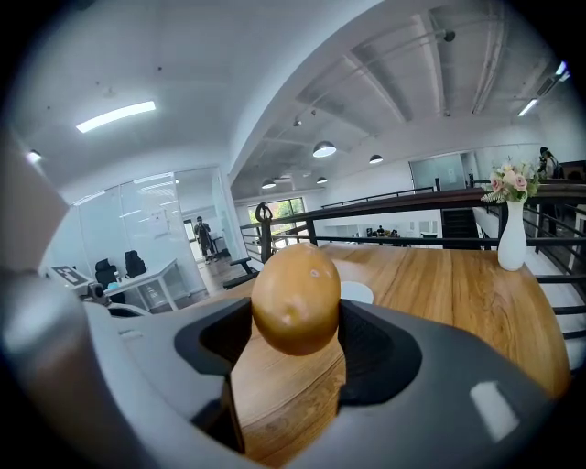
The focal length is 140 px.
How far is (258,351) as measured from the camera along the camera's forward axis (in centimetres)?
25.0

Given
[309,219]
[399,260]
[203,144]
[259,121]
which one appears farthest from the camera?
[203,144]

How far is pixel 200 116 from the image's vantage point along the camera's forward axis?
2.092 metres

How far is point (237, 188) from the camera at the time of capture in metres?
5.122

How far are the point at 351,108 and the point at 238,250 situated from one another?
186.83 inches

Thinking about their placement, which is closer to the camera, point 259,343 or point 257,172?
point 259,343

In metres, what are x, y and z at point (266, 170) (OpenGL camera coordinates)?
(-1.223, 2.688, -5.701)

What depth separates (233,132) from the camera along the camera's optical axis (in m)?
2.110

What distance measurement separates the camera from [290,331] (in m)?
0.071

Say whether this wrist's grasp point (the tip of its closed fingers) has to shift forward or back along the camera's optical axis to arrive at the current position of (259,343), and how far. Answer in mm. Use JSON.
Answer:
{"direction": "forward", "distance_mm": 165}

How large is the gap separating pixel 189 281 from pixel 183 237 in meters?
0.872

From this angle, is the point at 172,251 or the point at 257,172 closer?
the point at 172,251

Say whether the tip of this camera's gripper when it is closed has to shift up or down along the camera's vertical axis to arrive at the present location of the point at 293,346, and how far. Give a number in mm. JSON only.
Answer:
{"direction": "down", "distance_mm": 19}

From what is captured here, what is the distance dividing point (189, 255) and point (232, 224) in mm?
1055

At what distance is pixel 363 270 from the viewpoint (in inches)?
19.13

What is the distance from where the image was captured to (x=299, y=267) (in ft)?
0.295

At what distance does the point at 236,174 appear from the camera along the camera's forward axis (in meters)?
2.908

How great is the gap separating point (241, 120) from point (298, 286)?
101.94 inches

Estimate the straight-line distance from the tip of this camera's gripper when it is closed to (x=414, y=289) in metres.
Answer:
0.410

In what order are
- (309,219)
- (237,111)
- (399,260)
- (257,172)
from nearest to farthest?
(399,260) < (309,219) < (237,111) < (257,172)

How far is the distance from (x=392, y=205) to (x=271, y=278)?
0.776 metres

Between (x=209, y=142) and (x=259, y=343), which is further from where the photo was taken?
(x=209, y=142)

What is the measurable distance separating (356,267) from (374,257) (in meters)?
0.105

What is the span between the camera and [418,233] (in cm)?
430.5

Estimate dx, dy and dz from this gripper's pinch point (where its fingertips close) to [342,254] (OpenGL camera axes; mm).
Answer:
(257, -62, -584)

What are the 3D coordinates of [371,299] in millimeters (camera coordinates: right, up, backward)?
(203, -178, -319)

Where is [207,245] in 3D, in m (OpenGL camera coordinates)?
(-3.020, -0.482, -4.297)
